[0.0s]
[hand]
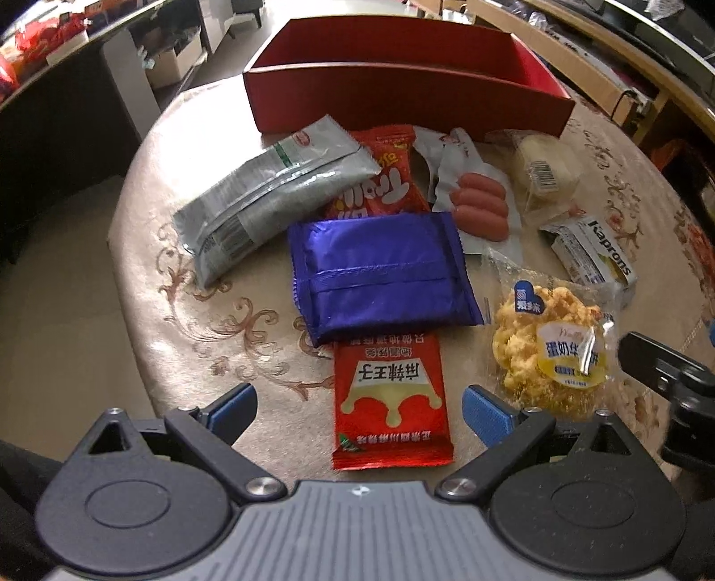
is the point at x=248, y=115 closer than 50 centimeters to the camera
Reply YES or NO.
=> YES
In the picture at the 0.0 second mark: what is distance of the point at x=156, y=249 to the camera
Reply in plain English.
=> The camera is 21.3 centimeters from the point at x=156, y=249.
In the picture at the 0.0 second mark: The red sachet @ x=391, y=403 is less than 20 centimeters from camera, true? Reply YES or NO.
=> YES
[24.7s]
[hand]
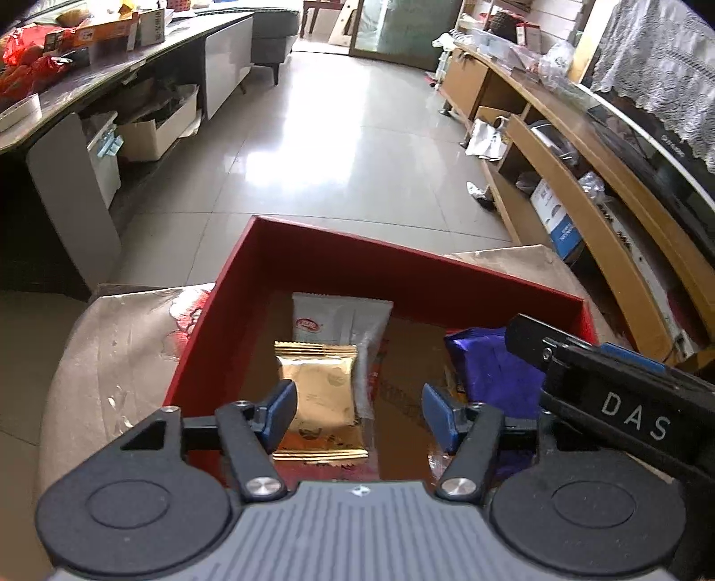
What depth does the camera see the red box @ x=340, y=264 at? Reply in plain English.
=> It's roughly 24.2 centimeters from the lens.
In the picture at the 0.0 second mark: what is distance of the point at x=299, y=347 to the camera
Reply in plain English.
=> About 18.3 centimeters.
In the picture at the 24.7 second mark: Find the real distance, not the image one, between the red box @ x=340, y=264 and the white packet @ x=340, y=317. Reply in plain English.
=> ~4.0 centimeters
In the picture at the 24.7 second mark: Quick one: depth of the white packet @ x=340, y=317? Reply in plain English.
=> The camera is 23.2 centimeters from the white packet @ x=340, y=317.
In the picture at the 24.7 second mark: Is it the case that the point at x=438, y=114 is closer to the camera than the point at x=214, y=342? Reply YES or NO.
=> NO
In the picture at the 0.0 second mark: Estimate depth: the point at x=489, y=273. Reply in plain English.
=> That's 20.4 centimeters.
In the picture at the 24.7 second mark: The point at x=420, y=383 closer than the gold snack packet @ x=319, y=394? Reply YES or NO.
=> NO
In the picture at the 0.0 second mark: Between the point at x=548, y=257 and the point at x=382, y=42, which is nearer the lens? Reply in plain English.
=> The point at x=548, y=257, by the look of it.
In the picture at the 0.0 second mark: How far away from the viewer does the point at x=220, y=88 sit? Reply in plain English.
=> Depth: 30.9 centimeters.
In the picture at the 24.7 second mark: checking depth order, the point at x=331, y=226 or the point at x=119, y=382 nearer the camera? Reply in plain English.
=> The point at x=119, y=382 is the nearer one.
